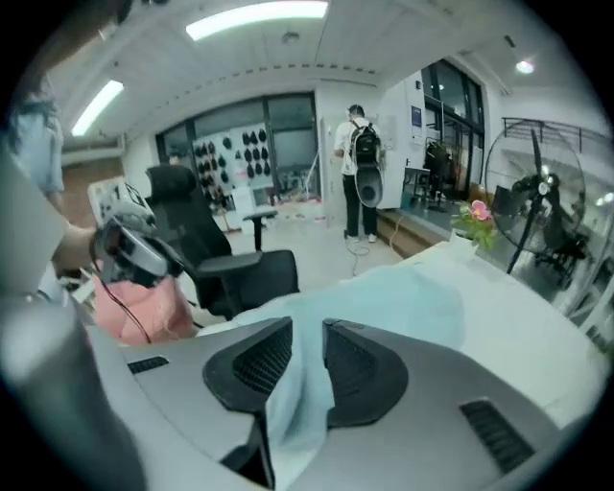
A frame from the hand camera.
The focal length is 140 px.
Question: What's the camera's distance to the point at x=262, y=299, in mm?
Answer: 657 mm

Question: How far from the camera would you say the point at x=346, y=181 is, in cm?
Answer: 170.2 cm

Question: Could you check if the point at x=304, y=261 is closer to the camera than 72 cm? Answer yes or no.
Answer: no

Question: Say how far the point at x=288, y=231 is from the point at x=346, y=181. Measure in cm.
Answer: 130.7 cm

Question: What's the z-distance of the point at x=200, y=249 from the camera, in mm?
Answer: 675 mm

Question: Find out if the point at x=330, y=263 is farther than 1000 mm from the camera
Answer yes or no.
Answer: yes

